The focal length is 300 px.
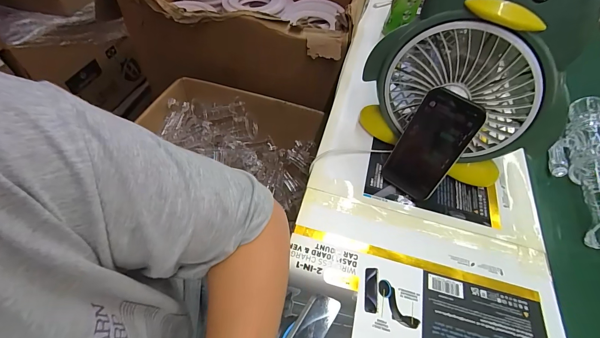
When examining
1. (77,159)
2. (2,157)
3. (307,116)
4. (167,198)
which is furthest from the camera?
(307,116)

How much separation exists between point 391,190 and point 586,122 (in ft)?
1.225

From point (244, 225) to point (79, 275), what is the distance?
0.422 feet

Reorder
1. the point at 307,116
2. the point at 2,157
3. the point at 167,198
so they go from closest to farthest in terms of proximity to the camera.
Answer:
the point at 2,157 < the point at 167,198 < the point at 307,116

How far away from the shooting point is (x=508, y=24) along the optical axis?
32.2 centimetres

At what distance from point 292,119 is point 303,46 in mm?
176

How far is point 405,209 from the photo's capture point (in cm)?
43.4

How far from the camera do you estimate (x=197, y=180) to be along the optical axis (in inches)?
9.75

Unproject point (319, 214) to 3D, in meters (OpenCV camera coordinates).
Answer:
(0.027, 0.063, 0.421)

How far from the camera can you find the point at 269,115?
792mm

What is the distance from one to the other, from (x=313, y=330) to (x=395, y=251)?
0.146m

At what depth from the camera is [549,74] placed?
33.6 centimetres

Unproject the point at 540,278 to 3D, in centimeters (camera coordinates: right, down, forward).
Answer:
(30.9, 14.1, 38.8)

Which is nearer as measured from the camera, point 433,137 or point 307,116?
point 433,137

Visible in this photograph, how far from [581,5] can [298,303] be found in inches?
16.53

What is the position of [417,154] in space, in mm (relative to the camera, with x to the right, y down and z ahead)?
(164, -20, 421)

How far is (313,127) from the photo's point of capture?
2.528ft

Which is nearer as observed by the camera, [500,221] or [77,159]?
[77,159]

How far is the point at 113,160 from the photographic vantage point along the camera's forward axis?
0.190 meters

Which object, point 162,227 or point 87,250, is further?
point 162,227

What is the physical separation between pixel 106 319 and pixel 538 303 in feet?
1.518

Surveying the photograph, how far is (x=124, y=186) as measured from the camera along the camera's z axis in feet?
0.642

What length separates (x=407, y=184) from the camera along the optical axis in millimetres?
445
